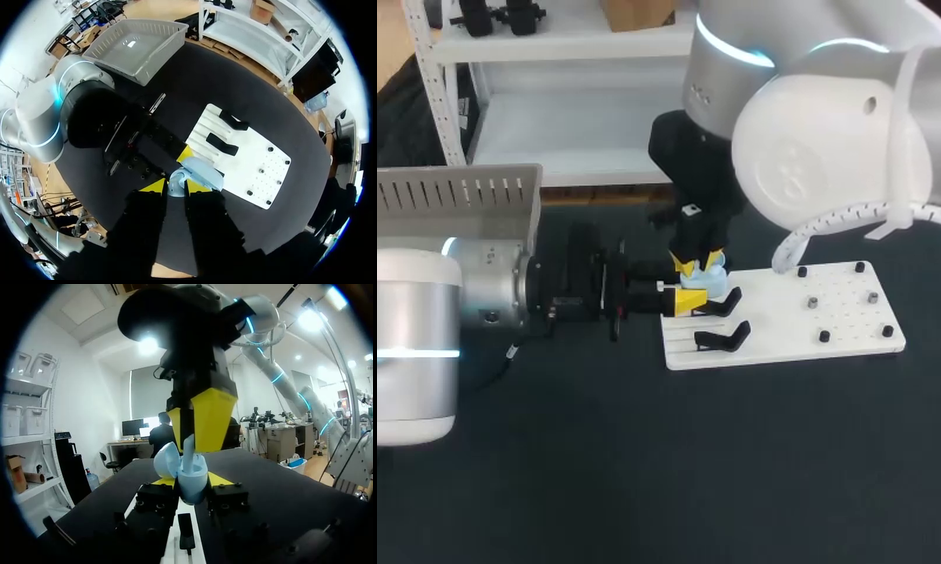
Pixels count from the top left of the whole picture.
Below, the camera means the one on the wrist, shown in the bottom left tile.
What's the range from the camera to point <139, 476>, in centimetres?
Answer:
about 44.0 centimetres
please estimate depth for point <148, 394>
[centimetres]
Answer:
about 268.0 centimetres
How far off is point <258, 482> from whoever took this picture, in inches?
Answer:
about 11.4 inches
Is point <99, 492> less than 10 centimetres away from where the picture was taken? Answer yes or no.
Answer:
no
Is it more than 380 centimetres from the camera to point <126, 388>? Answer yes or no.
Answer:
no
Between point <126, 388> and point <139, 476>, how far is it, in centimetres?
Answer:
about 286.7 centimetres
